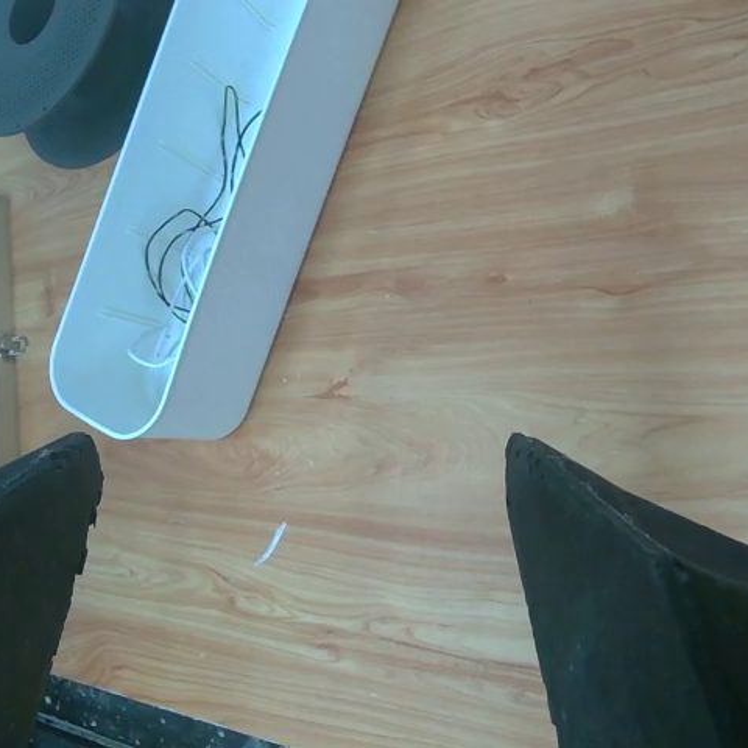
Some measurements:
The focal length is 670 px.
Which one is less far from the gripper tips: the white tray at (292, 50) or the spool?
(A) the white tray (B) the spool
A

